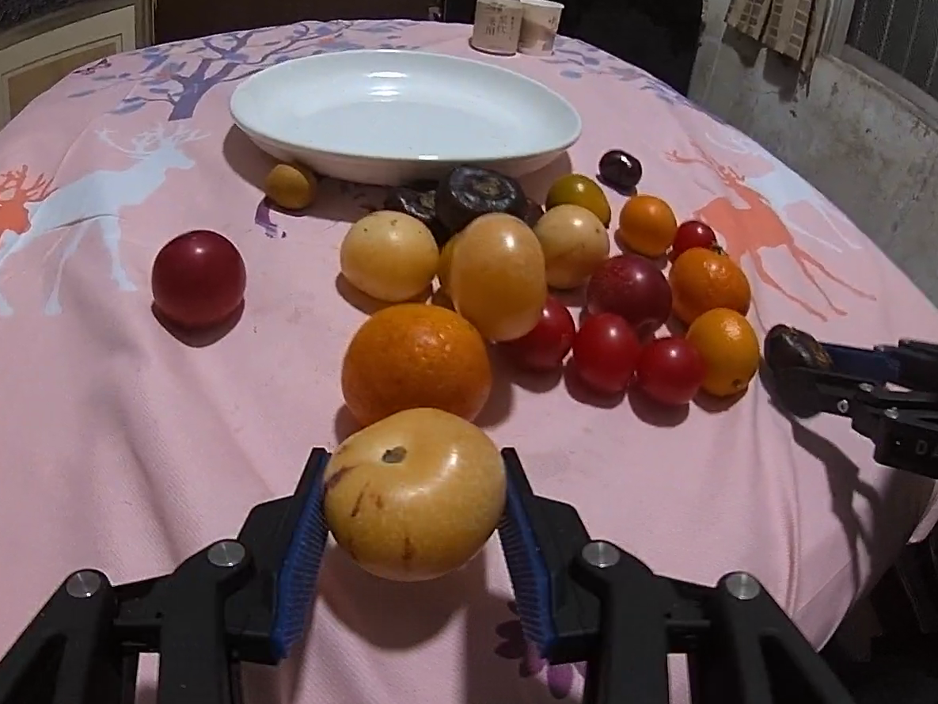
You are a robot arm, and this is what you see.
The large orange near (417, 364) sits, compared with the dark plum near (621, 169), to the left in the photo.
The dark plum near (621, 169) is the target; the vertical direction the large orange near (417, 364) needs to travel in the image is up.
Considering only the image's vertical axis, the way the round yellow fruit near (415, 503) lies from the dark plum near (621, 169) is down.
